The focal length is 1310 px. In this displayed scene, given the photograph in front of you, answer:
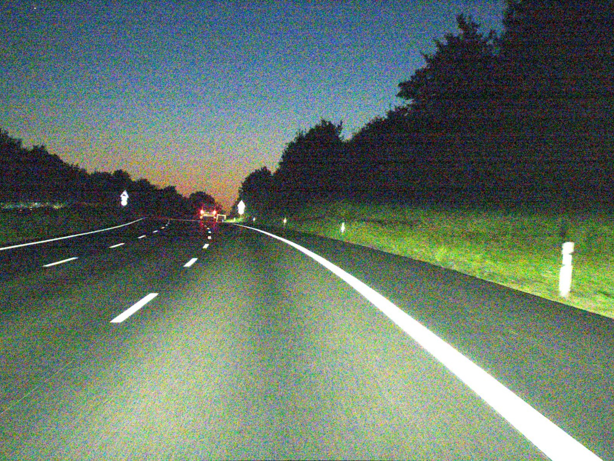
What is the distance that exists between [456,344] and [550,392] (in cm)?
379

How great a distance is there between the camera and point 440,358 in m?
13.6

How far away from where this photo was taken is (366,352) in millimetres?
14396

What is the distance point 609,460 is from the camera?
26.7ft

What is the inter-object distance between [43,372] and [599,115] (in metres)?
25.1

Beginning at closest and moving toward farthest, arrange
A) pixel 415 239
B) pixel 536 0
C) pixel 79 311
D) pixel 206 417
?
pixel 206 417 < pixel 79 311 < pixel 415 239 < pixel 536 0

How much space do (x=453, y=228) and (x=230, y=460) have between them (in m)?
41.5

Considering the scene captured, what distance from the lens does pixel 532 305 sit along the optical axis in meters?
21.1

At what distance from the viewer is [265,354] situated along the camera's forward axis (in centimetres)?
1398

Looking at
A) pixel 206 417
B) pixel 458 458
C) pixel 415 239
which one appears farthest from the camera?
pixel 415 239

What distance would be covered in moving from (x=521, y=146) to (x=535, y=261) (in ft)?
70.7

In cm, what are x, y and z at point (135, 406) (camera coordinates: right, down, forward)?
(-133, 135, 1018)

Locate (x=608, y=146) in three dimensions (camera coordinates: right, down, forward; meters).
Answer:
(7.91, -2.19, 34.53)

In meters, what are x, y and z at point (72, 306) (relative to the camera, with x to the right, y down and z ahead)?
(-3.68, 1.18, 20.61)

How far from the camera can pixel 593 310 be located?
20.2 meters

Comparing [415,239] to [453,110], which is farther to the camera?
[453,110]

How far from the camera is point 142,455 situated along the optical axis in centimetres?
828

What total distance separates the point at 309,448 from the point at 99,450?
1353 mm

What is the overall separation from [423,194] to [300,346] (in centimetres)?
5596

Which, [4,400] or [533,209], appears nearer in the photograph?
[4,400]

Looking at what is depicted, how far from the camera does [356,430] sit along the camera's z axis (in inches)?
361

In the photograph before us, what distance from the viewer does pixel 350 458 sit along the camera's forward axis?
8.13 metres

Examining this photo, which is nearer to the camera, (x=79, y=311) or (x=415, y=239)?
(x=79, y=311)
